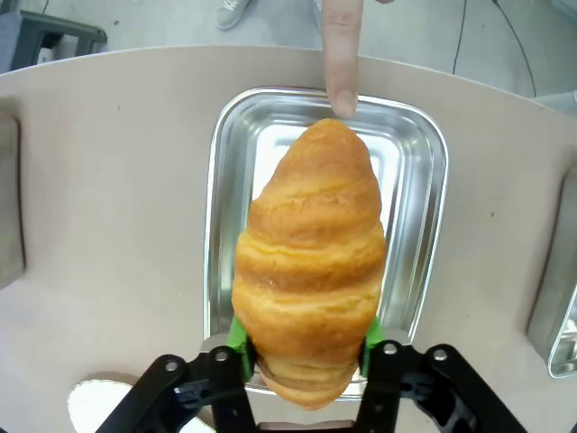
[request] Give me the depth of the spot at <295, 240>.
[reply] The image puts the spot at <295, 240> at a depth of 10.5 cm.
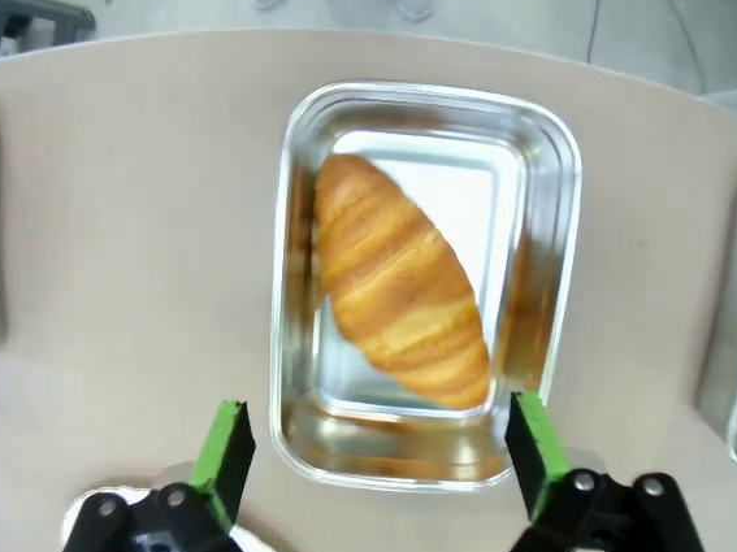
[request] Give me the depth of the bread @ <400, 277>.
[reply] The image puts the bread @ <400, 277> at a depth of 20.6 cm.
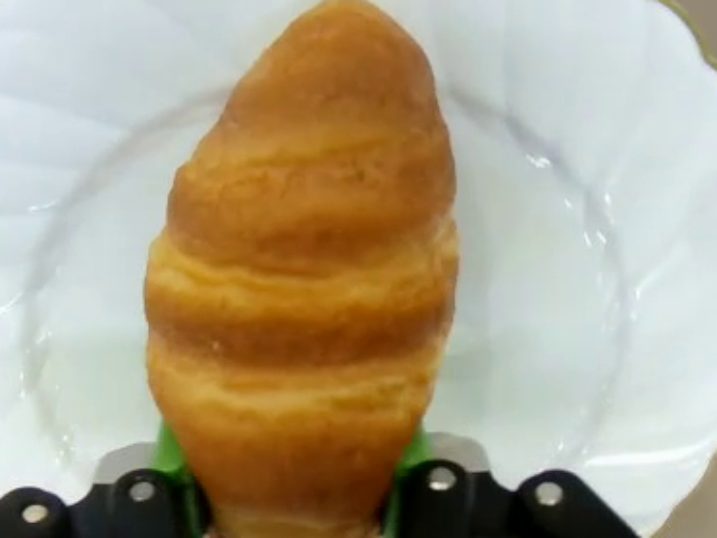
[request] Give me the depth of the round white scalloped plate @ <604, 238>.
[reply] The image puts the round white scalloped plate @ <604, 238> at a depth of 14.5 cm.
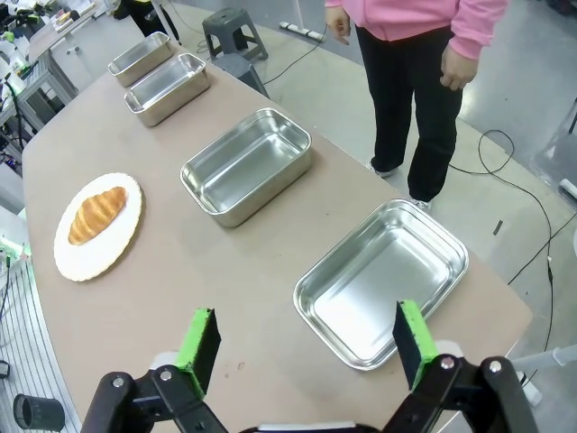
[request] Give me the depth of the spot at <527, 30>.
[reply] The image puts the spot at <527, 30> at a depth of 197.3 cm.
